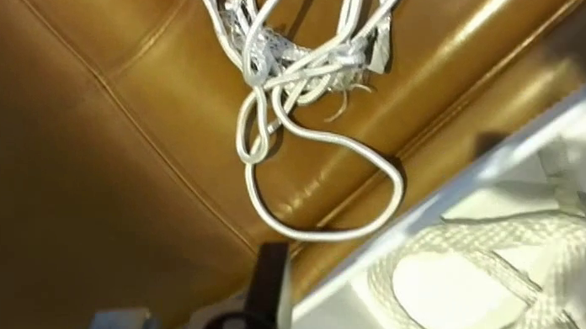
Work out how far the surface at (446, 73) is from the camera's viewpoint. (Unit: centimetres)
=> ~41.8 centimetres
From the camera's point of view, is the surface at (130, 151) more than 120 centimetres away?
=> nope
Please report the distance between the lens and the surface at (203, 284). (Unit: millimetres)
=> ~446 millimetres
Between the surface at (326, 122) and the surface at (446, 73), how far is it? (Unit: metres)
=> ~0.097 metres
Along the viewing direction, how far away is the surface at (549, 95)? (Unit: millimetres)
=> ~391 millimetres
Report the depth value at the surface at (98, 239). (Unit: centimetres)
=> ~43.4 centimetres
